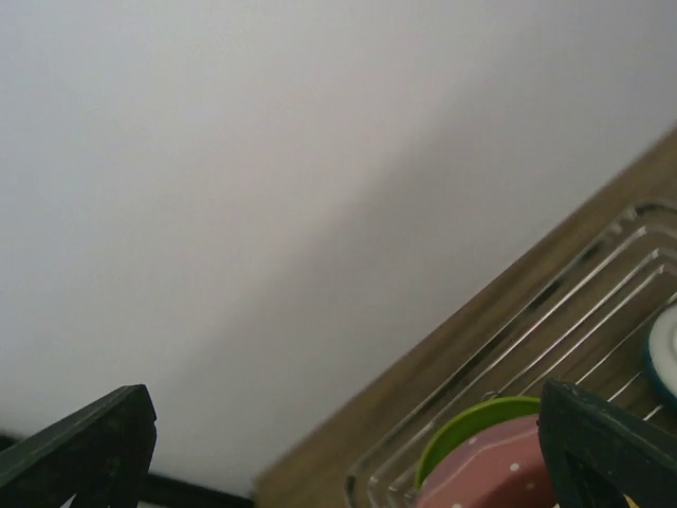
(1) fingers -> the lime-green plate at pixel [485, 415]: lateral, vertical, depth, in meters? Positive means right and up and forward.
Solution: +0.12, -0.21, +0.20
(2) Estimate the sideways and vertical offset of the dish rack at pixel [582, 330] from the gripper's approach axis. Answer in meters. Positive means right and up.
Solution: +0.26, -0.19
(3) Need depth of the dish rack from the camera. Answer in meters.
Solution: 0.46
